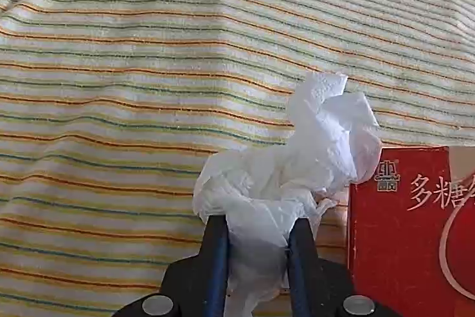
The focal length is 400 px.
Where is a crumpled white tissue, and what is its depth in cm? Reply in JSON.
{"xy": [299, 161], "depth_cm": 12.0}
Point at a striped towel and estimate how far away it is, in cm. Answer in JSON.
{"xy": [125, 82], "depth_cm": 16.0}
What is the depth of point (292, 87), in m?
0.182
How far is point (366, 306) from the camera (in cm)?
7.4
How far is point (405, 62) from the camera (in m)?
0.216
